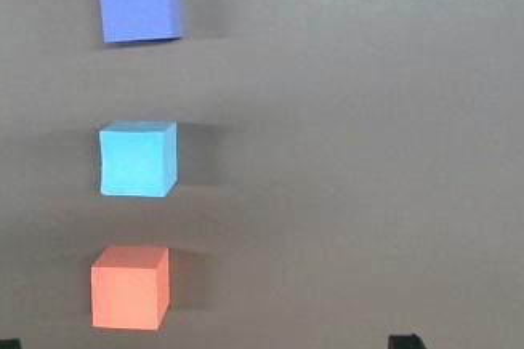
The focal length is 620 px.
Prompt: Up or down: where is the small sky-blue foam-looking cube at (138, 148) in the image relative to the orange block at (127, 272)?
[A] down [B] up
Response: [B] up

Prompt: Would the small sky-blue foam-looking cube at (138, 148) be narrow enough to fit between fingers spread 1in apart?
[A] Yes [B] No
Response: [B] No

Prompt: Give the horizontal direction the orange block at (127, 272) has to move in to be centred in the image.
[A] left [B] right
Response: [B] right

